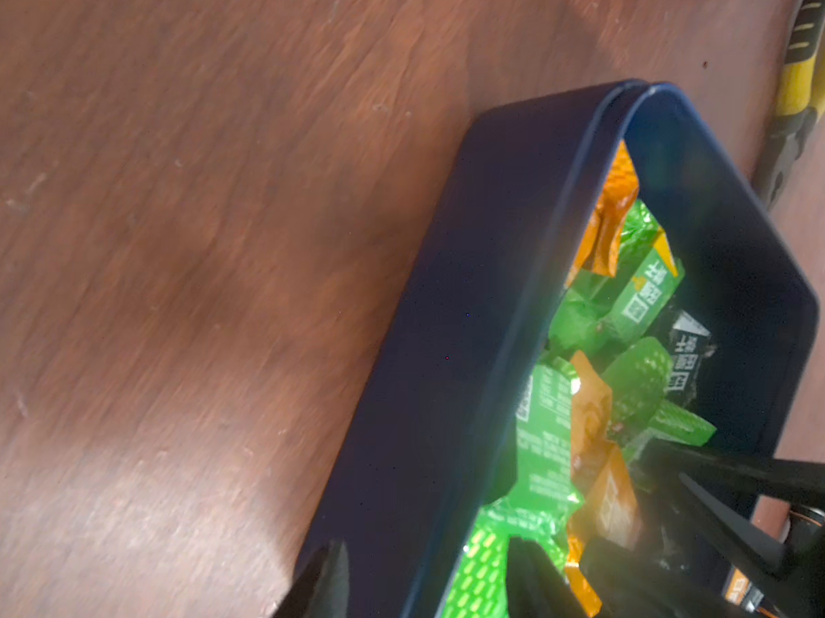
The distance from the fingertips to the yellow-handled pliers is 35.7 cm.
